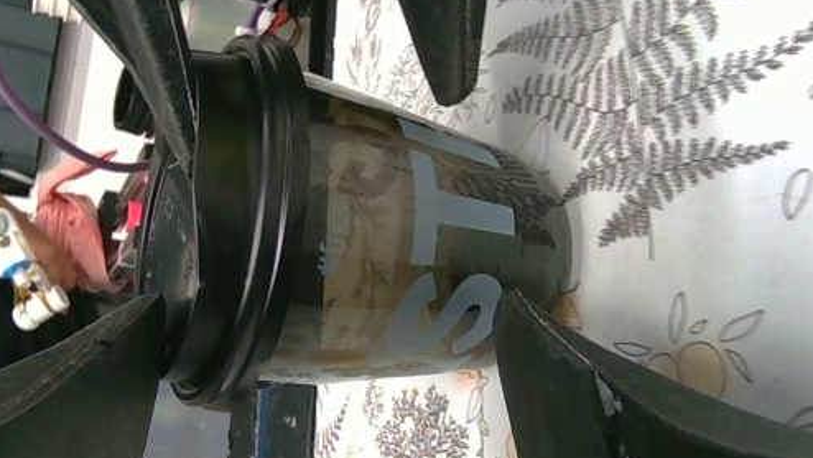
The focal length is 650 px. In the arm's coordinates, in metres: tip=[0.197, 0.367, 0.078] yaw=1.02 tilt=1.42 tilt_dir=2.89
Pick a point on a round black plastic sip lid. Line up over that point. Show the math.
Round black plastic sip lid: at (224, 231)
Spot straight below the gripper: (333, 309)
Error right in the image ≈ 0.018 m (measured in the arm's xy plane; from this camera angle, the point appears left of the landing spot)
Error up in the image ≈ 0.007 m
Image right, in the arm's axes = (cos(yaw), sin(yaw)) = (cos(1.02), sin(1.02)) = (0.523, 0.852)
Image up, in the arm's axes = (-sin(yaw), cos(yaw)) = (-0.852, 0.523)
Move = error right · image right + error up · image up = 0.018 · (0.523, 0.852) + 0.007 · (-0.852, 0.523) = (0.003, 0.019) m
Goal = tip + move = (0.197, 0.367) + (0.003, 0.019) = (0.200, 0.386) m
Length of the move = √(0.003² + 0.019²) = 0.019 m
Lined up already (within 0.02 m)? 0.019 < 0.02, so yes
